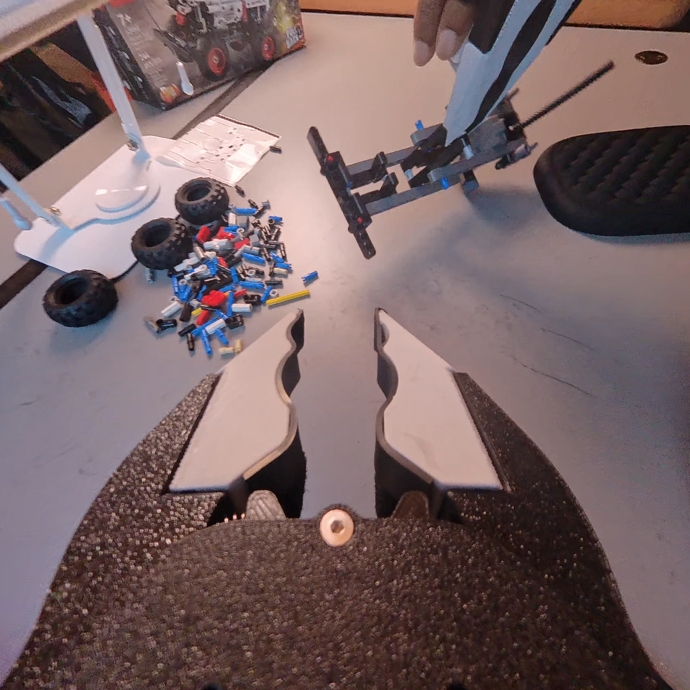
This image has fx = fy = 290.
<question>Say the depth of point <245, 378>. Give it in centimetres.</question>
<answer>9.3 cm or so.</answer>
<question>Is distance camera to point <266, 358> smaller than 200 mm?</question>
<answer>Yes.</answer>
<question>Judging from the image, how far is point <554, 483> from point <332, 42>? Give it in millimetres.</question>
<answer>~689 mm</answer>
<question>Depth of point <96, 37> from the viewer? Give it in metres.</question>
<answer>0.268 m.</answer>
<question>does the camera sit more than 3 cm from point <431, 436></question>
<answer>Yes.</answer>
